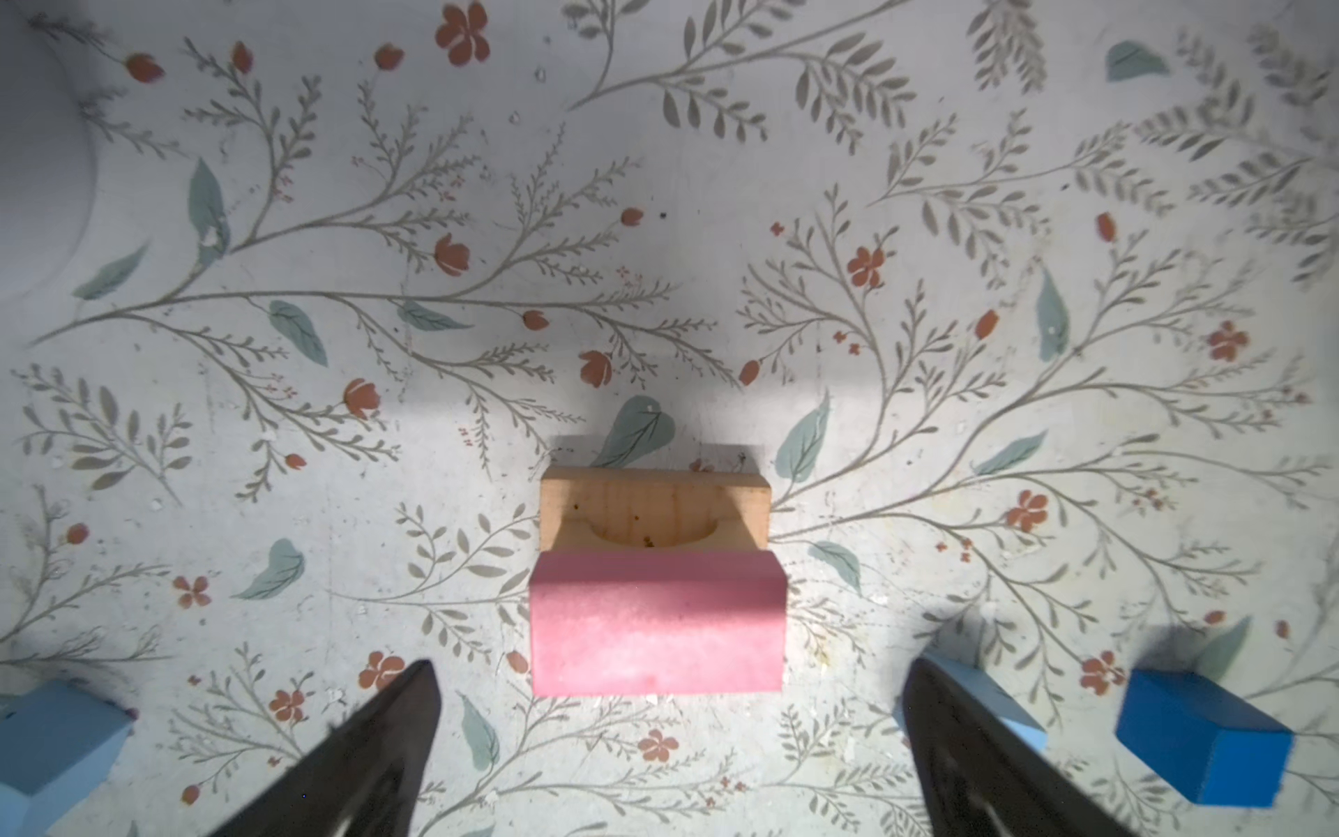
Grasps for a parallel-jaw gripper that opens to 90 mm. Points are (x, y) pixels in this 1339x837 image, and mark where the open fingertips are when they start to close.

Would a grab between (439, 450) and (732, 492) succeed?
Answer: No

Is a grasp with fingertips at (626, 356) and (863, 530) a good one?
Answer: No

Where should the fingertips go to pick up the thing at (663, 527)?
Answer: [[515, 525], [798, 565]]

